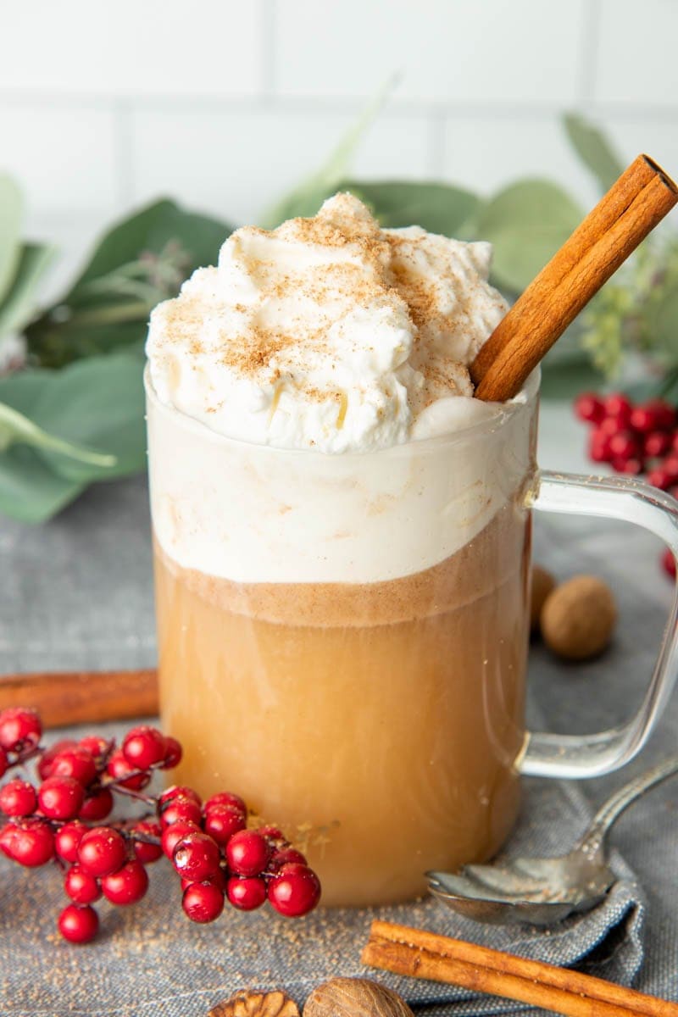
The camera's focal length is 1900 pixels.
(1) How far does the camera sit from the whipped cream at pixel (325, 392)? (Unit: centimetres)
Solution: 38 cm
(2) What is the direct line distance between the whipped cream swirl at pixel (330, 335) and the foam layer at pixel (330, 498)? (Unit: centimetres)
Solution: 3 cm
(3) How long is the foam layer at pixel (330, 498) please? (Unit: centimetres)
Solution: 8 cm
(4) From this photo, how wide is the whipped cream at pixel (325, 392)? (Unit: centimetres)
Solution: 8 cm
